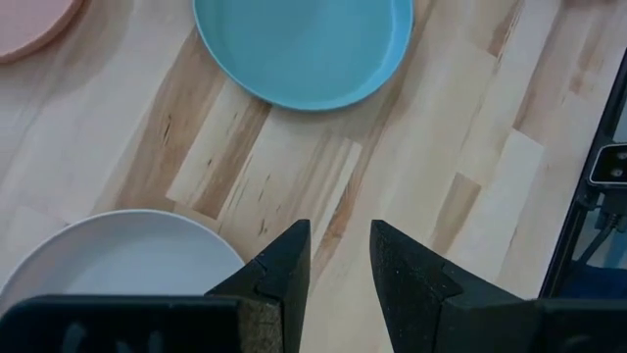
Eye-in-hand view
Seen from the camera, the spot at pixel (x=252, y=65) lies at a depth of 27 cm.
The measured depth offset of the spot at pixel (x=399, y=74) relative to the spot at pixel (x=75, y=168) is 6 cm.
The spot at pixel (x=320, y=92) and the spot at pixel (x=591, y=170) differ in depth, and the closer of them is the spot at pixel (x=320, y=92).
